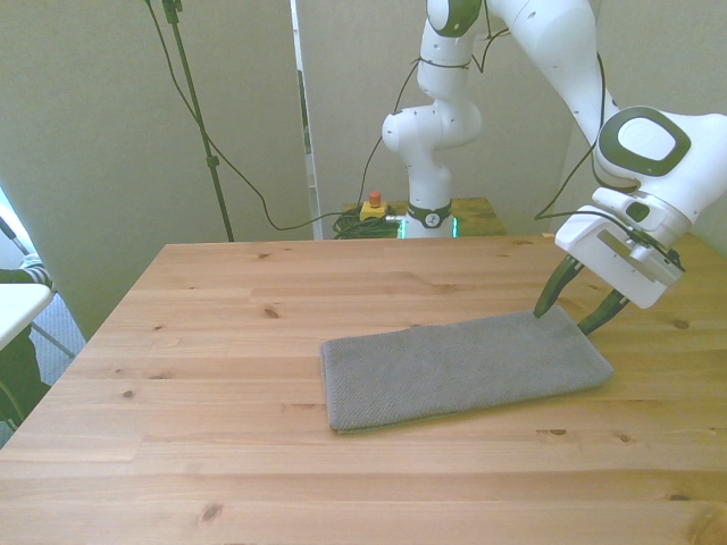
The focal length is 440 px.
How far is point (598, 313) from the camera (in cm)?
66.9
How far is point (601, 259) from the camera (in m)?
0.61
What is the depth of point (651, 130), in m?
0.58
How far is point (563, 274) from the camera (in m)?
0.63
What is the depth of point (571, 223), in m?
0.61
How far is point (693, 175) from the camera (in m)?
0.57
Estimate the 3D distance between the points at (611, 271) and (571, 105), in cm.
30.2
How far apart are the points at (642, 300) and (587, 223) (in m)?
0.17
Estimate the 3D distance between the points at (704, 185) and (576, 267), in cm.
18.2
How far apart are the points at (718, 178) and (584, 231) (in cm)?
17.2
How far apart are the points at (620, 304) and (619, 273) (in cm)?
6.1
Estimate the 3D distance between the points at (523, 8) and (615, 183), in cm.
30.2
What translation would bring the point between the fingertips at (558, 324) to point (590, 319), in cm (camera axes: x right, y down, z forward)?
5.1, -0.7, 0.4
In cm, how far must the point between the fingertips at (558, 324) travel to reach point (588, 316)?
5.3
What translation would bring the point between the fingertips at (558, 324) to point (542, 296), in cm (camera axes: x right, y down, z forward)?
-3.1, -4.3, -1.7
